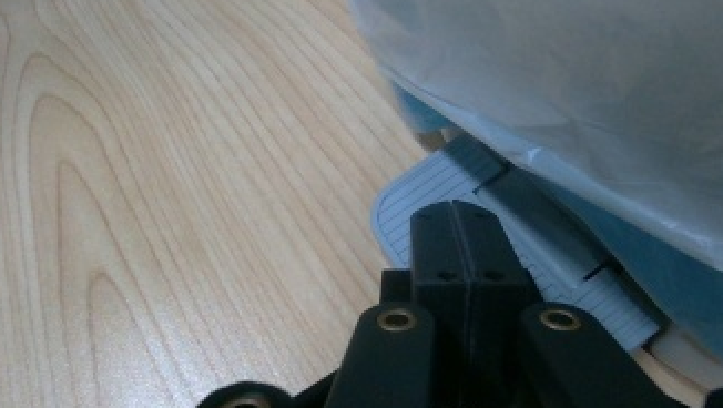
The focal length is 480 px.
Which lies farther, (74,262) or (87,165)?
(87,165)

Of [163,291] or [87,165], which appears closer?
[163,291]

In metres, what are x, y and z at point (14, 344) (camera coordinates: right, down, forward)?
(-0.088, 0.036, 0.127)

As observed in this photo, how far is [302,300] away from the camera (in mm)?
125

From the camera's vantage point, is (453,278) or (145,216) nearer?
(453,278)

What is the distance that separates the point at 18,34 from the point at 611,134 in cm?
24.1

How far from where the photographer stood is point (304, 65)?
182 mm

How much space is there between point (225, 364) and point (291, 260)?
3.1 centimetres

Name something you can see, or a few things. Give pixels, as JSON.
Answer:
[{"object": "pedal", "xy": [535, 267]}]

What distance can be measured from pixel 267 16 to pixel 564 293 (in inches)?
6.56

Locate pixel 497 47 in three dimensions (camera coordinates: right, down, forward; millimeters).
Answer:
(20, -23, 70)

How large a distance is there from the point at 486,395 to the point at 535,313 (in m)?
0.017

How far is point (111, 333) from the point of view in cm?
12.6

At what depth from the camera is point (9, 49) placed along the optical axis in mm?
208

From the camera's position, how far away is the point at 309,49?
0.188 metres

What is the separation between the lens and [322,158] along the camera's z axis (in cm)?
15.3

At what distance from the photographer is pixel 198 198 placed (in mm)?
149

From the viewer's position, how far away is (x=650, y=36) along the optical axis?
0.050 meters
